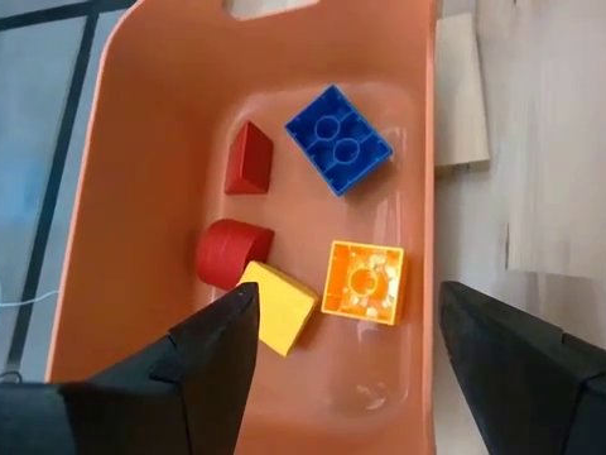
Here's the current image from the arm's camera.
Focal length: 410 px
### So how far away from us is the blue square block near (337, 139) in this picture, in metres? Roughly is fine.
0.20 m.

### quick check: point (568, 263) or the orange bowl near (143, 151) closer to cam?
Point (568, 263).

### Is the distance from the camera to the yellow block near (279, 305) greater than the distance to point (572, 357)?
Yes.

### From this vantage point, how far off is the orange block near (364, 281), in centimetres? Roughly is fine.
18 cm.

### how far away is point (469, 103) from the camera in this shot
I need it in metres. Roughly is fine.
0.18 m.

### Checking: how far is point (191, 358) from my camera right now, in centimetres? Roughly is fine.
7 cm.

